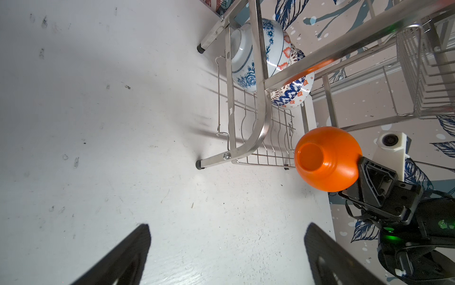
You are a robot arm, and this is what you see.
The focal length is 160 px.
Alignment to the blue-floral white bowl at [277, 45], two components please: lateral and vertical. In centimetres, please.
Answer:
Right by 8.1 cm, up by 9.7 cm.
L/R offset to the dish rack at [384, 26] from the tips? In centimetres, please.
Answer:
Right by 11.8 cm.
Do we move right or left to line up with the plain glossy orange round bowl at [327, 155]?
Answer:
Right.
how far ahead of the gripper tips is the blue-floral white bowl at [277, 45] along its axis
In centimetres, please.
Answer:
21.4 cm.
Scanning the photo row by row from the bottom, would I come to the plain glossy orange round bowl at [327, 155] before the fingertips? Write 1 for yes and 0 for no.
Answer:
0.
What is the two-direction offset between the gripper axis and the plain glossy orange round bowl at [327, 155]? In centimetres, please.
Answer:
Right by 16.3 cm, down by 4.8 cm.
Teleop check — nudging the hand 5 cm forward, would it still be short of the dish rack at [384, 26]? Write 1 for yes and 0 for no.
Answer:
1
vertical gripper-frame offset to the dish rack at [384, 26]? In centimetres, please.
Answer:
Up by 10.4 cm.
